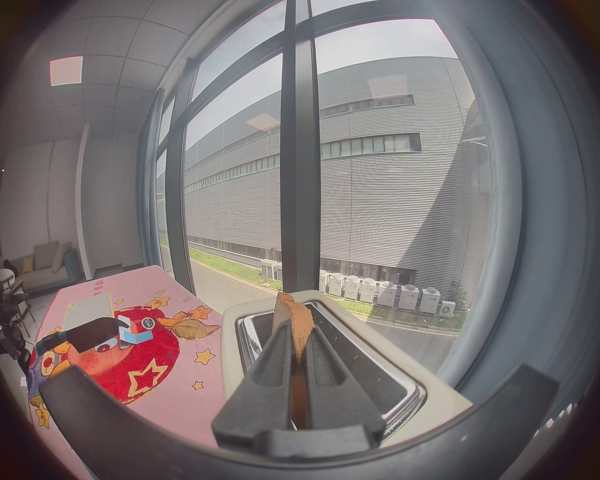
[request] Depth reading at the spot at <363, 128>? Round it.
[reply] 43 cm
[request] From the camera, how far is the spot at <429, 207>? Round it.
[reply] 36 cm
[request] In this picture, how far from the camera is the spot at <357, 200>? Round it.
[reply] 48 cm
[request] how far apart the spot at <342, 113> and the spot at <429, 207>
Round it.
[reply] 41 cm
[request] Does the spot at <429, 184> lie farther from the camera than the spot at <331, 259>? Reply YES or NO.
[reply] NO
